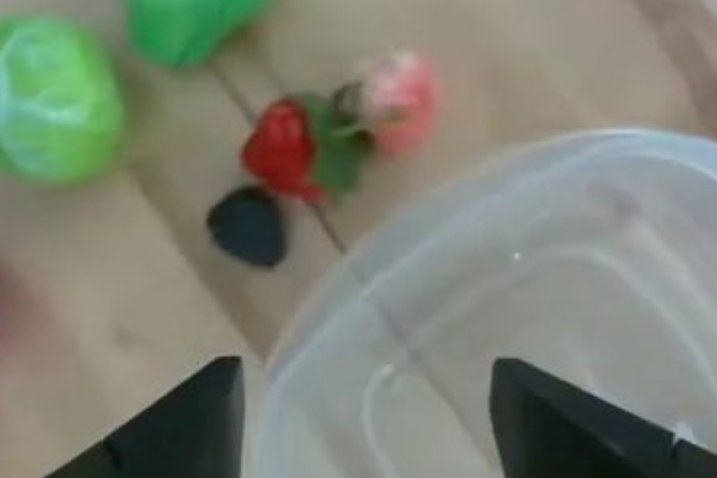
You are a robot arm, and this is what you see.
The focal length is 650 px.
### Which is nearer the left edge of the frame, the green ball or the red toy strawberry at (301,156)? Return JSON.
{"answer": "the green ball"}

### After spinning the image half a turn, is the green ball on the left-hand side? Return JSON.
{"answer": "no"}

